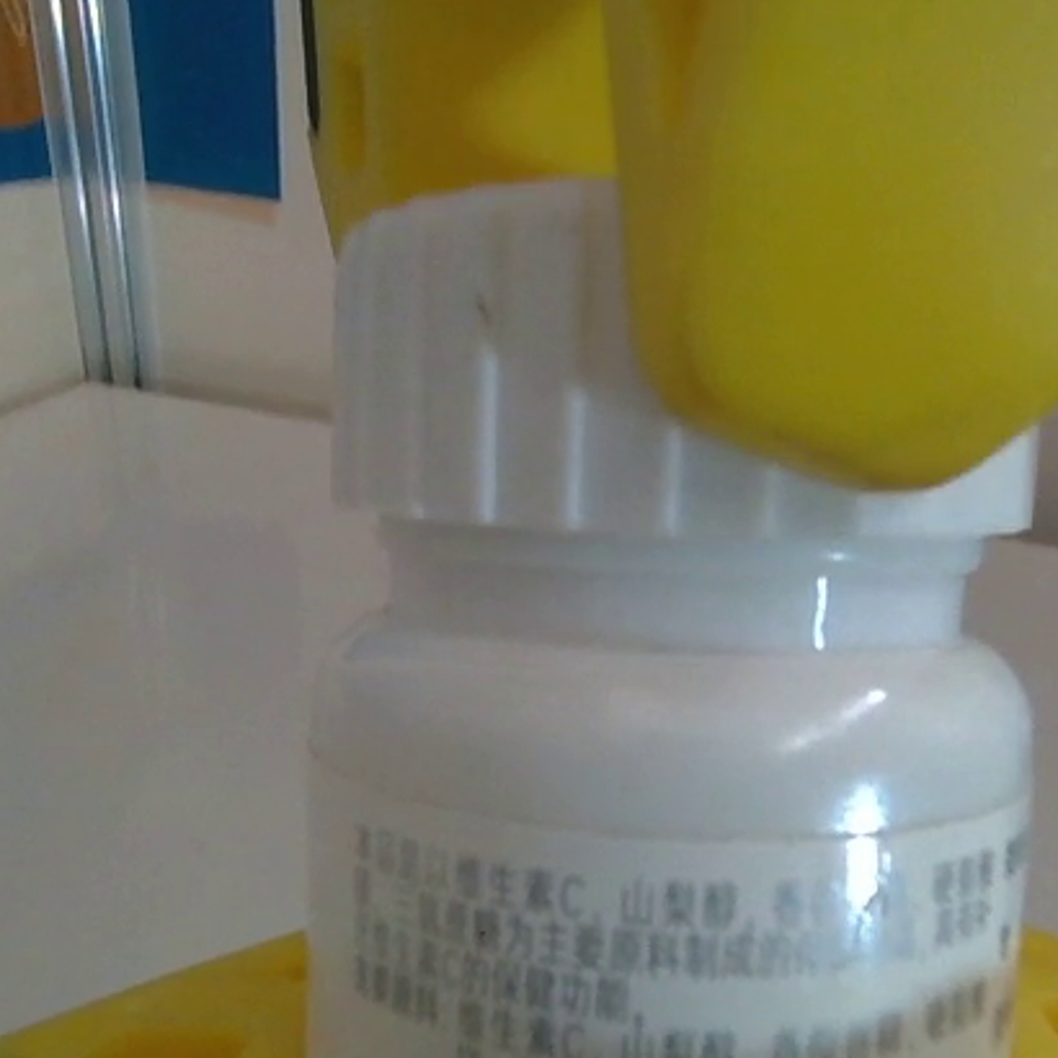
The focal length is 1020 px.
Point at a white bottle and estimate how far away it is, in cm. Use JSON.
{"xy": [667, 806], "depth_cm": 4.8}
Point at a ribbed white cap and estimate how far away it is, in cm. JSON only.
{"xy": [496, 398], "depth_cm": 4.9}
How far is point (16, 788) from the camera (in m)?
0.33
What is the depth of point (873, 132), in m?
0.04
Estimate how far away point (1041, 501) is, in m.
0.65
